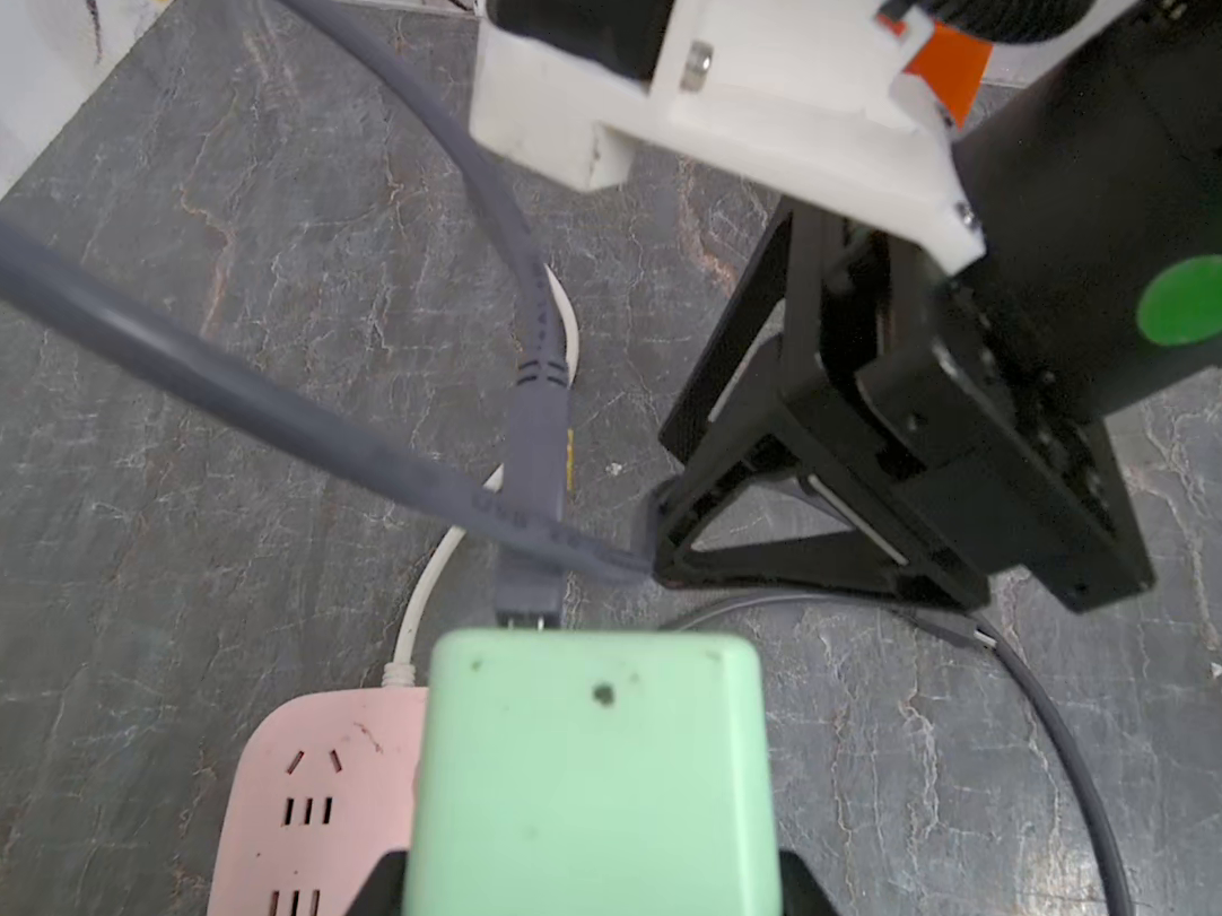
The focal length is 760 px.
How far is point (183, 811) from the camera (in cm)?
27.4
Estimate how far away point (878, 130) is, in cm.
12.7
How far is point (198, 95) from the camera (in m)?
0.48
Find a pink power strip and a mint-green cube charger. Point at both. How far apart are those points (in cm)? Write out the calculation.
Pink power strip: at (322, 797), depth ≈ 24.4 cm
Mint-green cube charger: at (593, 845), depth ≈ 7.5 cm
Offset in the image plane ≈ 10.8 cm
Depth offset = 24.4 − 7.5 = 16.9 cm
Distance = √(offset in the image plane² + depth offset²) = √(10.8² + 16.9²) = 20.1 cm
